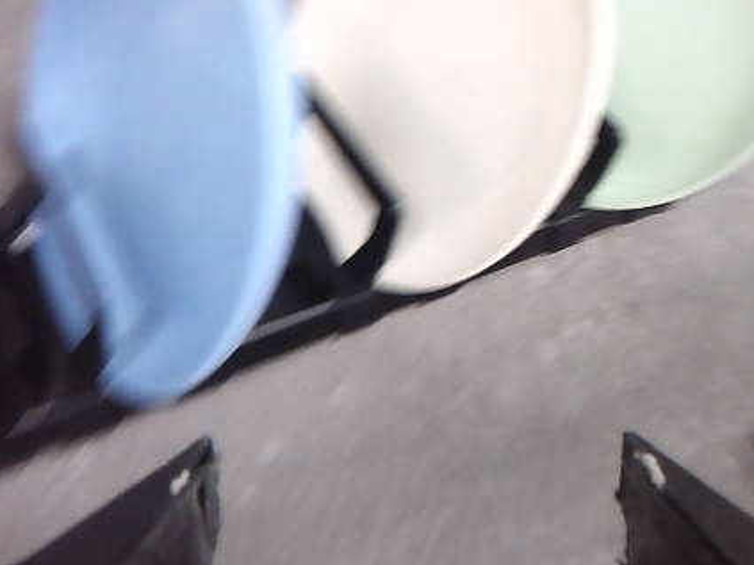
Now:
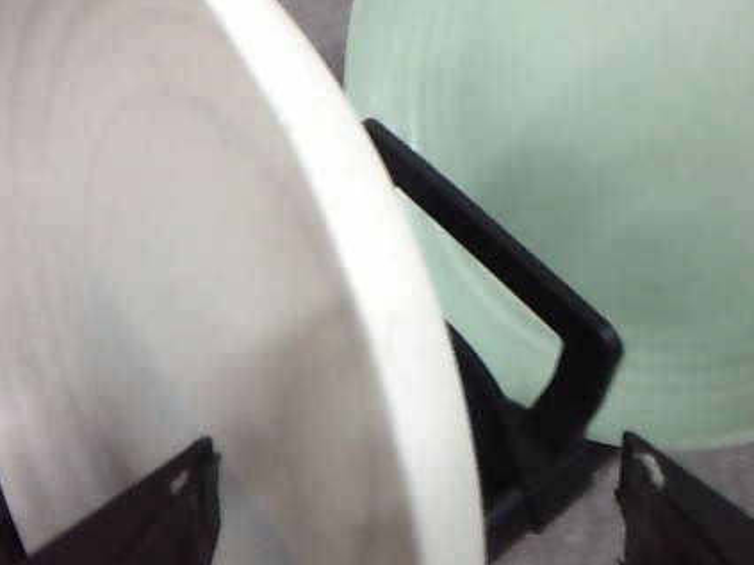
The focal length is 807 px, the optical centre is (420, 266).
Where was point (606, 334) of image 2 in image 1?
[615, 133]
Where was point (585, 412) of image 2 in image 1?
[592, 181]
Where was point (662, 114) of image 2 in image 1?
[652, 56]
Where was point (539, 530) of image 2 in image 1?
[550, 252]
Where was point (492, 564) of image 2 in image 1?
[524, 262]
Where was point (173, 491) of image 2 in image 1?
on the gripper
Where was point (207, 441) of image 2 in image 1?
on the gripper
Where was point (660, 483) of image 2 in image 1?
on the gripper
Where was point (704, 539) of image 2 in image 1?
on the gripper
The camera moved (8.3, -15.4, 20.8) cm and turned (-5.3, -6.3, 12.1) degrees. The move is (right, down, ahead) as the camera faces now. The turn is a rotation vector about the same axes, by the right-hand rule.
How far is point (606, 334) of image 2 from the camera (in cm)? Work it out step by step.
In image 1: (615, 133)
Lens distortion: small
With the camera's turn undone = (615, 133) rotated by (5.3, 6.3, -12.1) degrees = (674, 0)
Shift in y = 0 - 334 = -334 px
Pixels from centre = 0 - 266 = -266 px
Depth = (focal length * move down - pixels from centre * move ahead) / shift = (807 * (-15.4) - (-266) * 20.8) / (-334) = (-12427.8 - (-5532.8)) / (-334) = -6895 / (-334) = 20.6 cm
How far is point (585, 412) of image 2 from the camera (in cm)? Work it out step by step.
In image 1: (592, 181)
Lens distortion: small
With the camera's turn undone = (592, 181) rotated by (5.3, 6.3, -12.1) degrees = (659, 56)
Shift in y = 56 - 412 = -356 px
Pixels from centre = 56 - 266 = -210 px
Depth = (focal length * move down - pixels from centre * move ahead) / shift = (807 * (-15.4) - (-210) * 20.8) / (-356) = (-12427.8 - (-4368)) / (-356) = -8059.8 / (-356) = 22.6 cm
